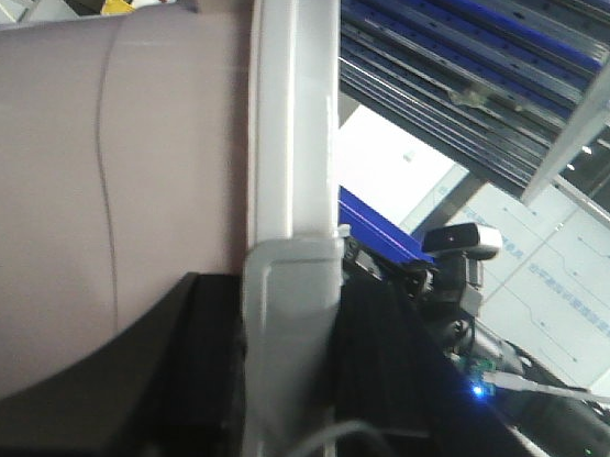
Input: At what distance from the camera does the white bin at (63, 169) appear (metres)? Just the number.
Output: 0.108
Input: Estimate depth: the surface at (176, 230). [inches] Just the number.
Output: 4.3
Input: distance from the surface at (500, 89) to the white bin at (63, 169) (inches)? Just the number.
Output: 30.1
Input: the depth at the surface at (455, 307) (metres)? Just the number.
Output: 0.451
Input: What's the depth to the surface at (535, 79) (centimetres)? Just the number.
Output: 65.5
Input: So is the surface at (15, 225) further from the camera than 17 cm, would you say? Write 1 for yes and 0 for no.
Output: 0
